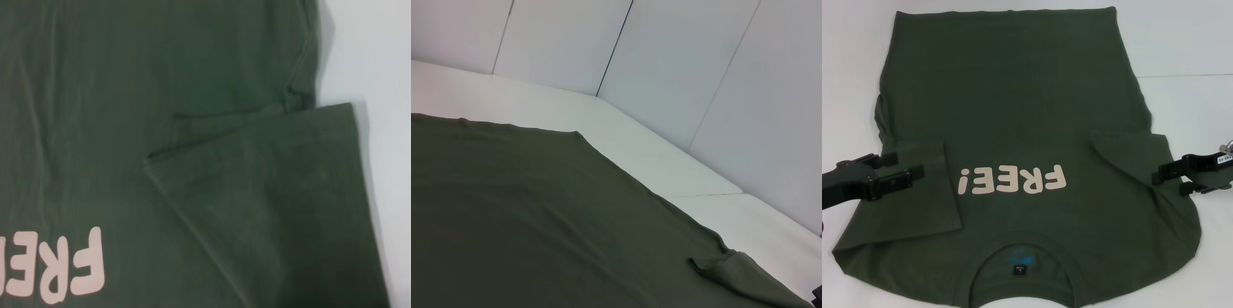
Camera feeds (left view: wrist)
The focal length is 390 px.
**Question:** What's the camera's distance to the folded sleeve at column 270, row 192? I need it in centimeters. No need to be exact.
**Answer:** About 22 cm from the camera.

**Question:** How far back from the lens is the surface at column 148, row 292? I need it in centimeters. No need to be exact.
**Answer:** 25 cm from the camera.

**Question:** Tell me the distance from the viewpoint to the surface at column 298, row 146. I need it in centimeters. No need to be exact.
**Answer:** Around 22 cm.

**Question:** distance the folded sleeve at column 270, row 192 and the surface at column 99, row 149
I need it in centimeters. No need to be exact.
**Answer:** Around 15 cm.

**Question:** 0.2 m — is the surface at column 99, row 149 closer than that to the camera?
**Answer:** No

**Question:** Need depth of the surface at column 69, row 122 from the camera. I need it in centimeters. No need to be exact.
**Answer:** Somewhere near 34 cm.

